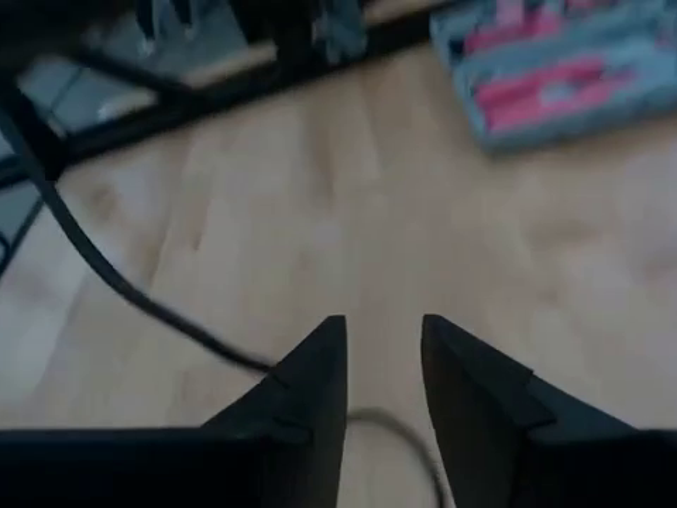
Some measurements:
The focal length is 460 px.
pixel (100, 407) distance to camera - 13 inches
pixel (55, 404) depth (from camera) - 13 inches
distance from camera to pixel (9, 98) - 22 inches
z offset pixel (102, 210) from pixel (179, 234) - 3 inches
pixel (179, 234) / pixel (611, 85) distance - 15 inches
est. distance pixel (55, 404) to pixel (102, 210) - 10 inches
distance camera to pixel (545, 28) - 17 inches
